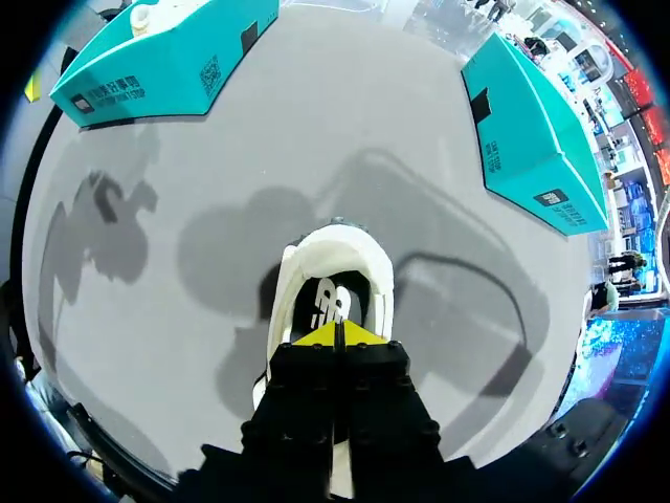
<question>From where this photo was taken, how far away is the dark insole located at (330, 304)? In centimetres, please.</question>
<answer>roughly 18 cm</answer>
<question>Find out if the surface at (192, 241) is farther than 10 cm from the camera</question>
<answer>yes</answer>
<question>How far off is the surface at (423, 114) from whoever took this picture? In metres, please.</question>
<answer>roughly 0.27 m</answer>
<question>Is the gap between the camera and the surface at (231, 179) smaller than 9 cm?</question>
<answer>no</answer>
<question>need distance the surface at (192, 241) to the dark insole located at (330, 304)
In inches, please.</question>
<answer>roughly 6 in</answer>
